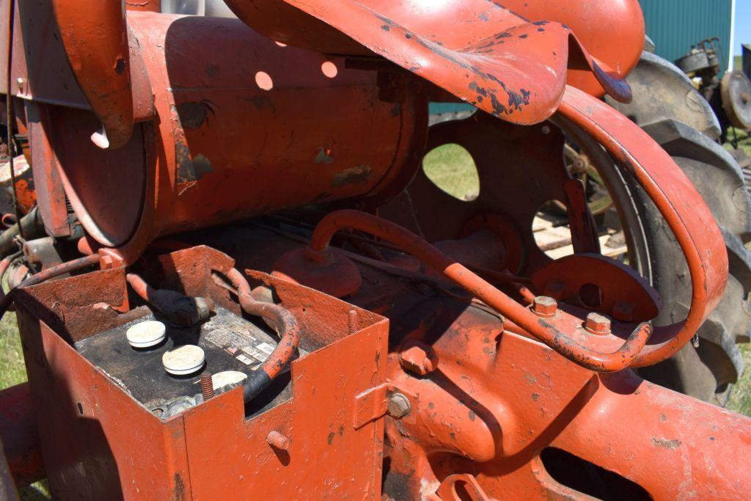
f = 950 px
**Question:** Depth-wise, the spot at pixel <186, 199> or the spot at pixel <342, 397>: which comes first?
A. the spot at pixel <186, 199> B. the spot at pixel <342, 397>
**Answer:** B

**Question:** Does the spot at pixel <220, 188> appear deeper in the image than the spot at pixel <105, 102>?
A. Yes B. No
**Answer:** A

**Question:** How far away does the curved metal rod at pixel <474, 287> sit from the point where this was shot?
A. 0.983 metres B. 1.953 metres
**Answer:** A

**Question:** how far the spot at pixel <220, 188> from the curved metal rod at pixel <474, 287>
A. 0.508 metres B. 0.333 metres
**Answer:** B

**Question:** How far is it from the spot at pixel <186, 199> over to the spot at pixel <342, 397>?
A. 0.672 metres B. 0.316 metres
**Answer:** B

